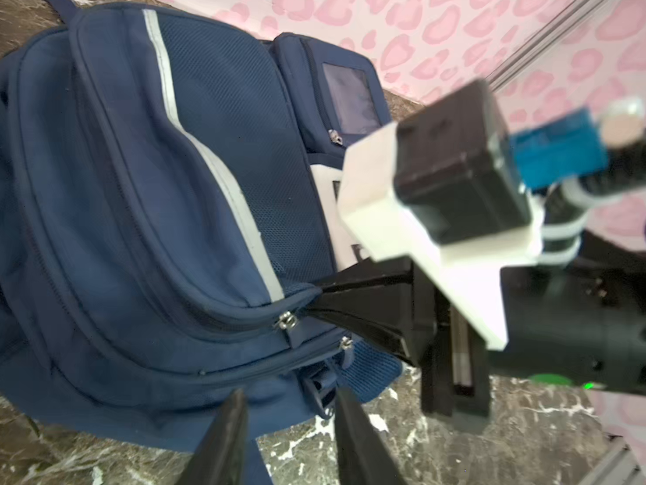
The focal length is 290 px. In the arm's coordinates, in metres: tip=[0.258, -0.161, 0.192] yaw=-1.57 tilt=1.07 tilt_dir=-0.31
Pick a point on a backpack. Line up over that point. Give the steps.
Backpack: pixel (120, 219)
Spot straight below the gripper: (207, 408)
Offset right in the picture ≈ -0.067 m
Offset up in the picture ≈ 0.077 m
Picture right, in the arm's axes = (cos(yaw), sin(yaw)) = (cos(-1.57), sin(-1.57)) = (0.001, -1.000)
Picture up, in the arm's axes = (-sin(yaw), cos(yaw)) = (1.000, 0.001)
Move = offset right · picture right + offset up · picture up = -0.067 · (0.001, -1.000) + 0.077 · (1.000, 0.001) = (0.077, 0.067) m
New position = tip + move = (0.258, -0.161) + (0.077, 0.067) = (0.335, -0.094) m
Length of the move = √(0.077² + 0.067²) = 0.102 m
Already lined up (within 0.02 m)? 0.102 ≥ 0.02, so no
